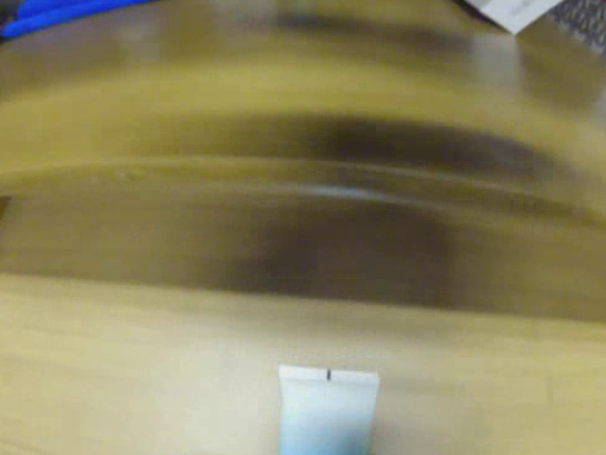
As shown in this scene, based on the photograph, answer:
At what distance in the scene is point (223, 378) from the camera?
17.4cm

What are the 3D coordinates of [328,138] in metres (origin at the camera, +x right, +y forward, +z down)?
(0.007, 0.109, -0.029)

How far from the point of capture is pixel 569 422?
0.157m

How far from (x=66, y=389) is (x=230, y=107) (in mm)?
175

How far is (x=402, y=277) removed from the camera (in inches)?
8.35

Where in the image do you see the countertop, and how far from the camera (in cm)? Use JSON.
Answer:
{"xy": [278, 87], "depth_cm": 12.6}

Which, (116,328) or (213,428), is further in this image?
(116,328)

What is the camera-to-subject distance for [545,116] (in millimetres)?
131

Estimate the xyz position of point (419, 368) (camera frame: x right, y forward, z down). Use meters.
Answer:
(0.060, 0.180, 0.078)

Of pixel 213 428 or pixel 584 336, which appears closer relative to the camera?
pixel 213 428

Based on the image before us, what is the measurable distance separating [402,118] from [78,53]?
0.168 m

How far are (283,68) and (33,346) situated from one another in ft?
0.675

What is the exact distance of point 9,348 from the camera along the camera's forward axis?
0.175 m

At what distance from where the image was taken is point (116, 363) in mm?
176

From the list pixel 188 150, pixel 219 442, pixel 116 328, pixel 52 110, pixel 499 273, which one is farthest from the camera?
pixel 499 273

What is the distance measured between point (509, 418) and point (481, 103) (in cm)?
17.1

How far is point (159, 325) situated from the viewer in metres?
0.191

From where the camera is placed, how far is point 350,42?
0.155 metres
